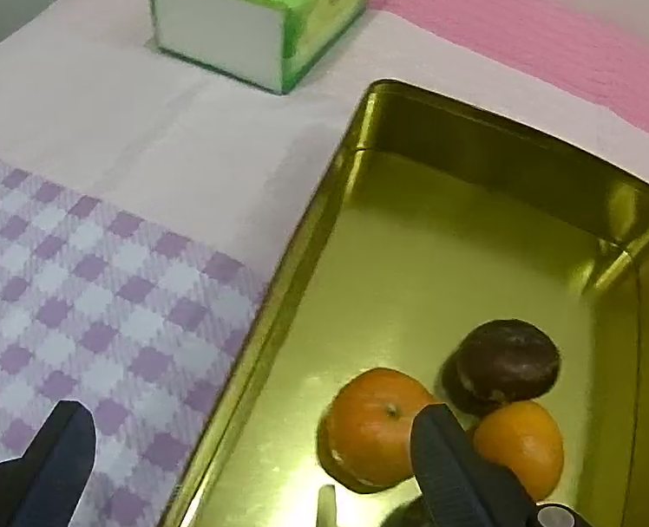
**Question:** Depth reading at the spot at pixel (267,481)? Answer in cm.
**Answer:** 18.1 centimetres

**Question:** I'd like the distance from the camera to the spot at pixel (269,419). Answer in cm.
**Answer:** 19.4 centimetres

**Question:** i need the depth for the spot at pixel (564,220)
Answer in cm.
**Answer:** 27.1 centimetres

